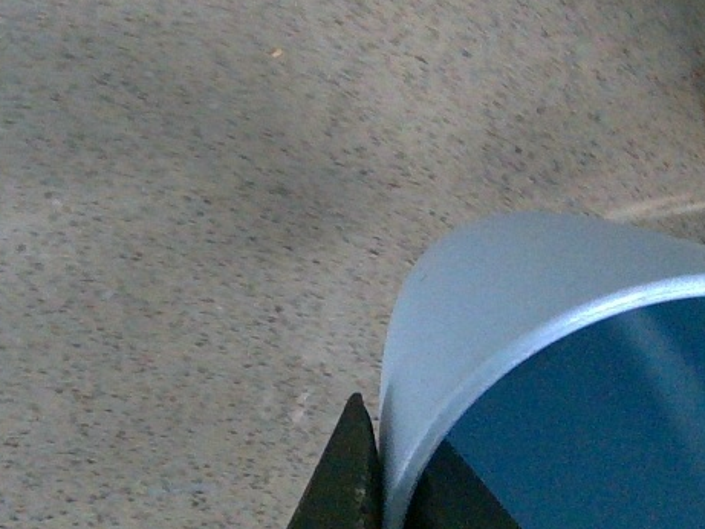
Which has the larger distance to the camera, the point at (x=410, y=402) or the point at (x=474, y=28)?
the point at (x=474, y=28)
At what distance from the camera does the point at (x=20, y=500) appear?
24.3 cm
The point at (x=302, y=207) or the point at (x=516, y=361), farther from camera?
the point at (x=302, y=207)
